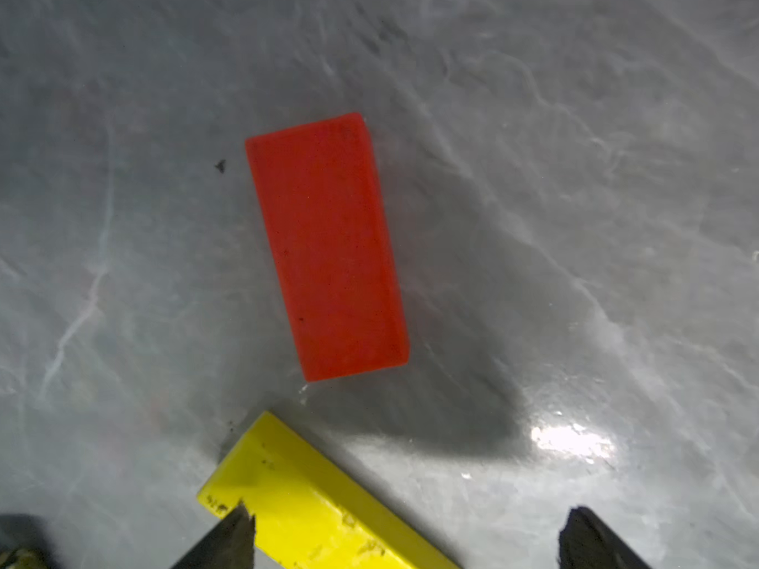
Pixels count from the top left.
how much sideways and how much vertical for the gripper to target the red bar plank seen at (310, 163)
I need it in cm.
left by 2.5, up by 7.9
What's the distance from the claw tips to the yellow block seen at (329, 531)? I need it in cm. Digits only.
3.1
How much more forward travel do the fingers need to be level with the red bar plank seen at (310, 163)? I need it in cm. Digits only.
3.2
